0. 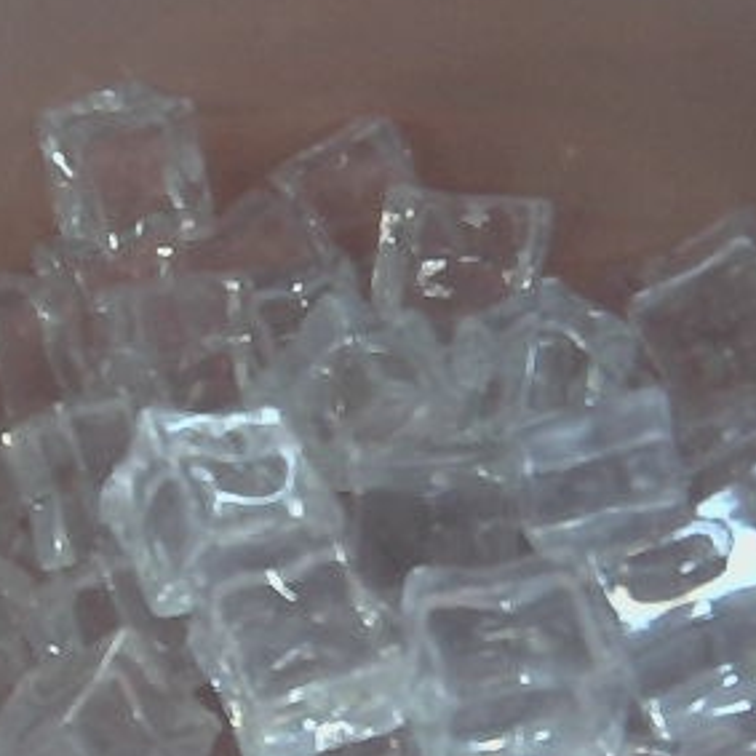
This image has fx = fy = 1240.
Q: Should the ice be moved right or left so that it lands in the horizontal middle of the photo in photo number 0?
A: right
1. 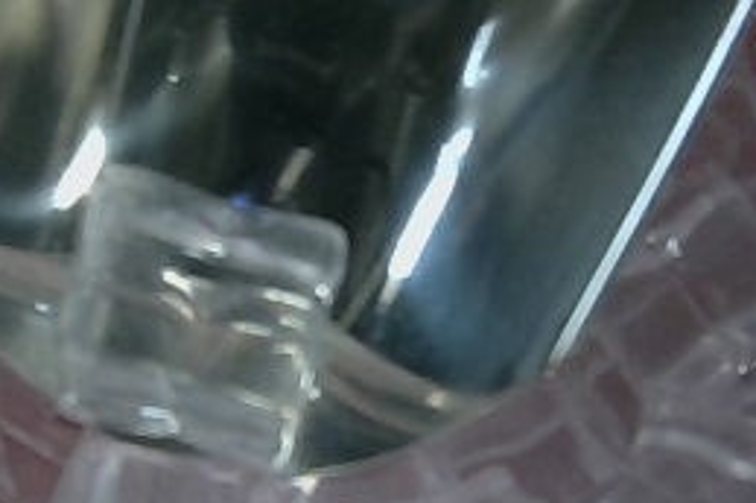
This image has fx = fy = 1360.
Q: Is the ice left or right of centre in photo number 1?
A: left
